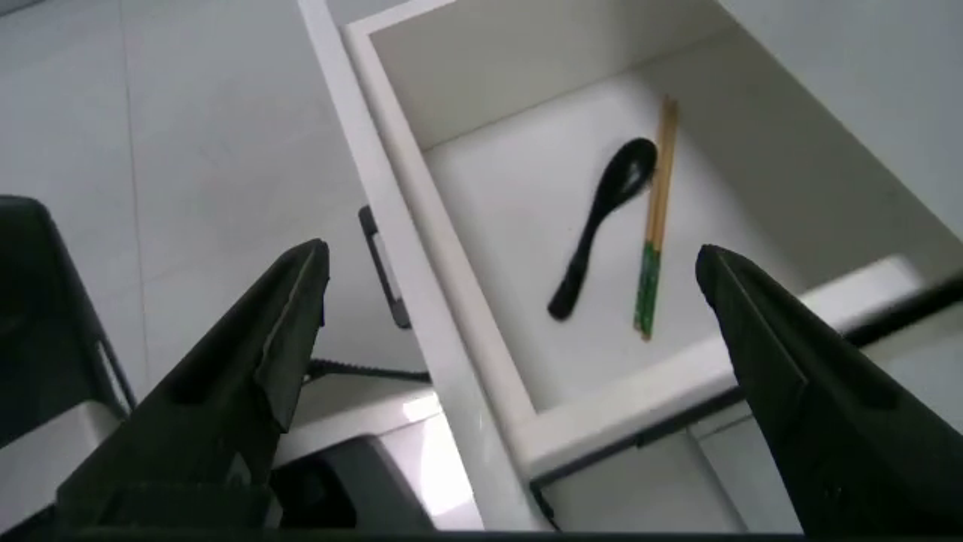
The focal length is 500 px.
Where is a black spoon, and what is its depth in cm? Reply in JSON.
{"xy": [626, 175], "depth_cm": 41.9}
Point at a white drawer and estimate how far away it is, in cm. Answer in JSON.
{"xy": [509, 88], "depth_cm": 44.9}
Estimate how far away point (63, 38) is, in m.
1.32
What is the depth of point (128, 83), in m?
1.20
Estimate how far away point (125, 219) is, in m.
1.03
